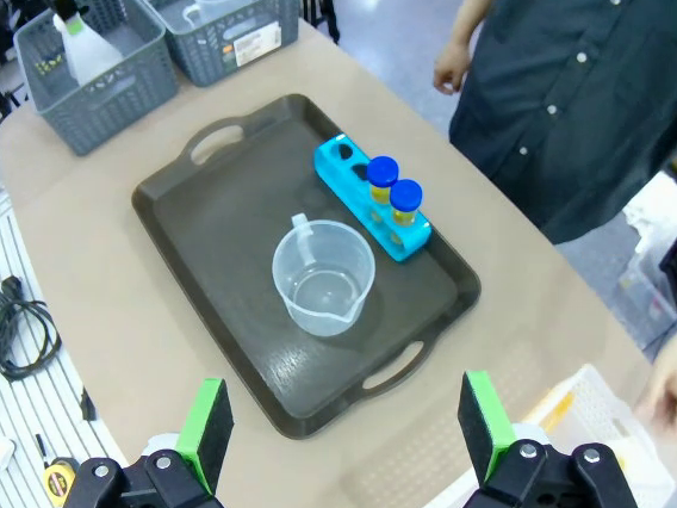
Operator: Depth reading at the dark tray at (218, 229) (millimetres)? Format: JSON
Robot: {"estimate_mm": 540}
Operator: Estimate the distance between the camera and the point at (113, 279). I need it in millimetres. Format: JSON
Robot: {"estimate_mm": 518}
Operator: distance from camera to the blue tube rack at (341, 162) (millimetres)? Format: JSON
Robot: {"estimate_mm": 514}
